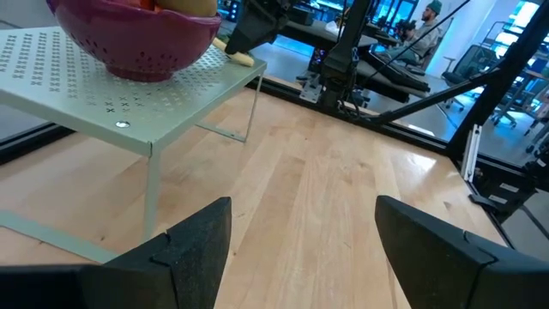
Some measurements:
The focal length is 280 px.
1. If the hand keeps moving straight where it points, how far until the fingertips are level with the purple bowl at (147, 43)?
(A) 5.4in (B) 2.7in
A
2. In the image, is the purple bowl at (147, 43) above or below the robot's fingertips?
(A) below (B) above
B
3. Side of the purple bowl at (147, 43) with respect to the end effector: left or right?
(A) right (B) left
B
